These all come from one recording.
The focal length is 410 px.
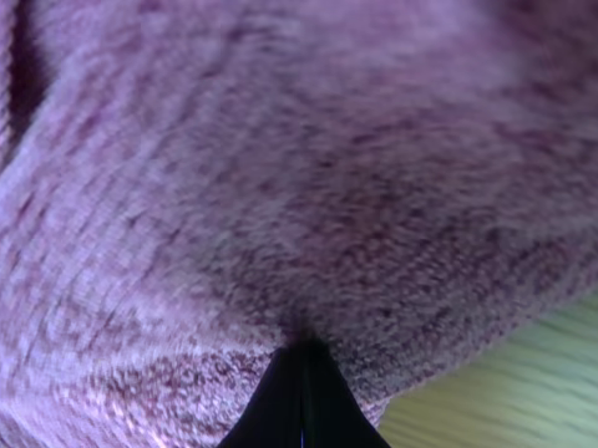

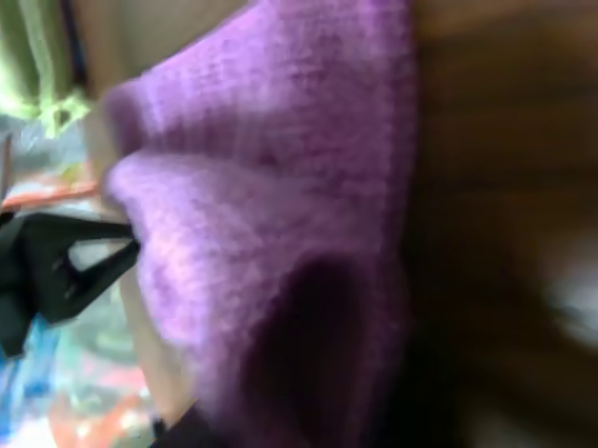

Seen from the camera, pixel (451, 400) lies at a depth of 63 millimetres.
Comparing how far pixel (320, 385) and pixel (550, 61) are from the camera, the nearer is pixel (550, 61).
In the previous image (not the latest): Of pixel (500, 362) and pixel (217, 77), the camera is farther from pixel (500, 362).
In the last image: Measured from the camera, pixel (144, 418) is 1386 millimetres away.
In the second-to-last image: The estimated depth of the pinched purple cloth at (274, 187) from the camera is 79 millimetres.
